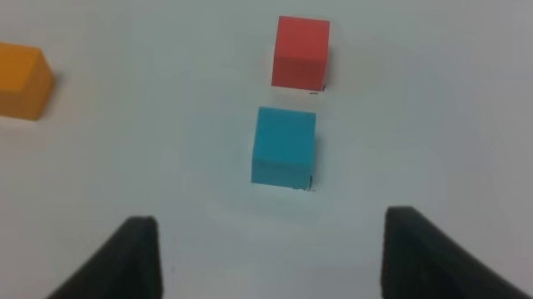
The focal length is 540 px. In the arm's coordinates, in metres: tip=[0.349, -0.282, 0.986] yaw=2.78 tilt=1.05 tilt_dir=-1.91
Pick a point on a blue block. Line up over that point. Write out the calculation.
Blue block: pixel (283, 151)
Spot straight below the gripper: below the image
Error right in the image ≈ 0.023 m
Error up in the image ≈ 0.146 m
Image right, in the arm's axes = (cos(yaw), sin(yaw)) = (cos(2.78), sin(2.78)) = (-0.935, 0.354)
Image up, in the arm's axes = (-sin(yaw), cos(yaw)) = (-0.354, -0.935)
Move = error right × image right + error up × image up = 0.023 × (-0.935, 0.354) + 0.146 × (-0.354, -0.935) = (-0.073, -0.128) m
Goal = tip + move = (0.349, -0.282) + (-0.073, -0.128) = (0.276, -0.410) m
Distance to move = √((-0.073)² + (-0.128)²) = 0.147 m
Lined up before moving (within 0.02 m)? 0.147 ≥ 0.02, so no
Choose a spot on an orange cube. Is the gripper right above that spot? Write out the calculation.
Orange cube: pixel (11, 79)
Spot straight below the gripper: below the image
Error right in the image ≈ -0.169 m
Error up in the image ≈ 0.203 m
Image right, in the arm's axes = (cos(yaw), sin(yaw)) = (cos(2.78), sin(2.78)) = (-0.935, 0.354)
Image up, in the arm's axes = (-sin(yaw), cos(yaw)) = (-0.354, -0.935)
Move = error right × image right + error up × image up = -0.169 × (-0.935, 0.354) + 0.203 × (-0.354, -0.935) = (0.086, -0.250) m
Goal = tip + move = (0.349, -0.282) + (0.086, -0.250) = (0.435, -0.532) m
Distance to move = √(0.086² + (-0.250)²) = 0.264 m
Lined up (within 0.02 m)? 0.264 ≥ 0.02, so no
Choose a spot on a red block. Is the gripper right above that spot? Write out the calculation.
Red block: pixel (301, 46)
Spot straight below the gripper: below the image
Error right in the image ≈ 0.041 m
Error up in the image ≈ 0.234 m
Image right, in the arm's axes = (cos(yaw), sin(yaw)) = (cos(2.78), sin(2.78)) = (-0.935, 0.354)
Image up, in the arm's axes = (-sin(yaw), cos(yaw)) = (-0.354, -0.935)
Move = error right × image right + error up × image up = 0.041 × (-0.935, 0.354) + 0.234 × (-0.354, -0.935) = (-0.121, -0.204) m
Goal = tip + move = (0.349, -0.282) + (-0.121, -0.204) = (0.228, -0.486) m
Distance to move = √((-0.121)² + (-0.204)²) = 0.237 m
Lined up (within 0.02 m)? 0.237 ≥ 0.02, so no
